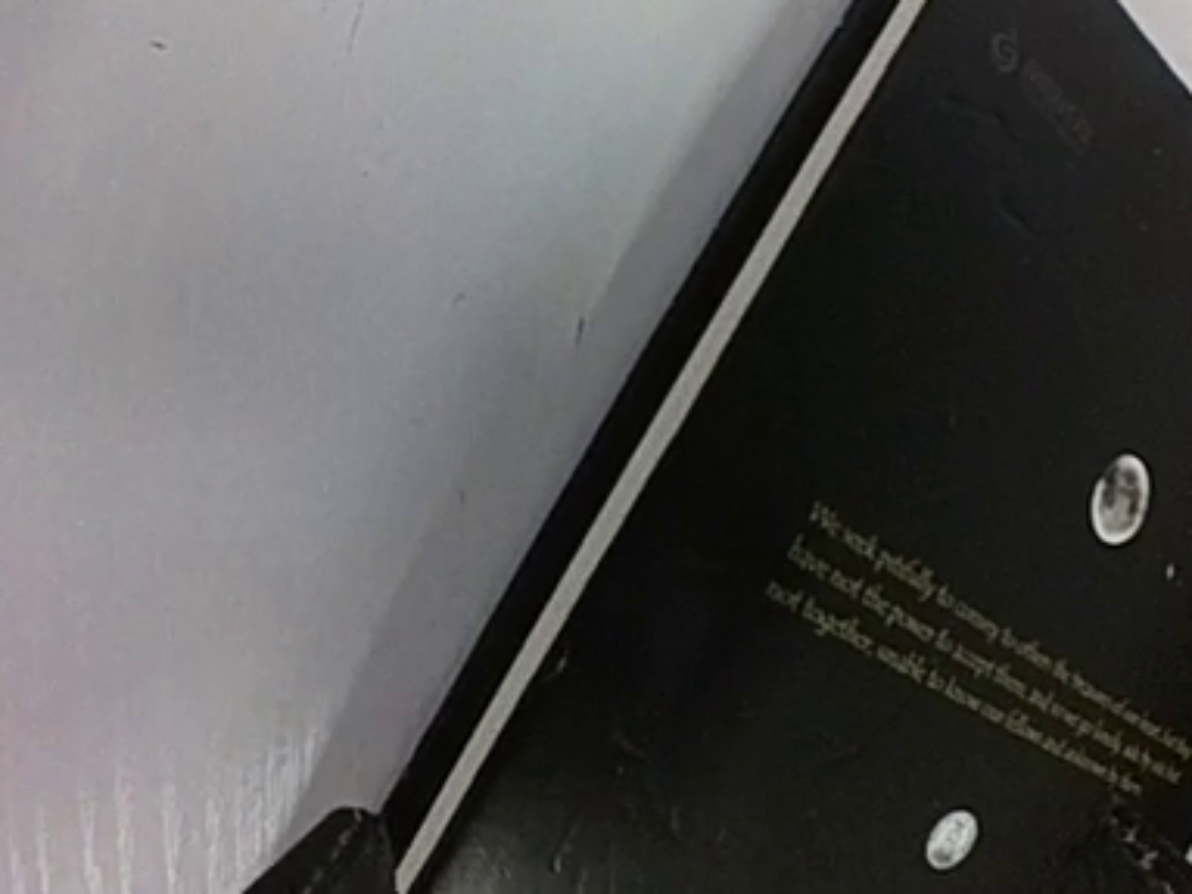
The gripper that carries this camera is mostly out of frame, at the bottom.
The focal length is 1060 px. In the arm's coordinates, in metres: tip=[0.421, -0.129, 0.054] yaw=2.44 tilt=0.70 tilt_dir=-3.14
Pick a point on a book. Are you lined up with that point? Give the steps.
Book: at (919, 562)
Going straight down, the gripper lands at: (621, 760)
Error right in the image ≈ 0.044 m
Error up in the image ≈ 0.019 m
Image right, in the arm's axes = (cos(yaw), sin(yaw)) = (cos(2.44), sin(2.44)) = (-0.764, 0.645)
Image up, in the arm's axes = (-sin(yaw), cos(yaw)) = (-0.645, -0.764)
Move = error right × image right + error up × image up = 0.044 × (-0.764, 0.645) + 0.019 × (-0.645, -0.764) = (-0.046, 0.014) m
New position = tip + move = (0.421, -0.129) + (-0.046, 0.014) = (0.375, -0.115) m
Distance to move = √((-0.046)² + 0.014²) = 0.048 m
Lined up (within 0.02 m)? 0.048 ≥ 0.02, so no
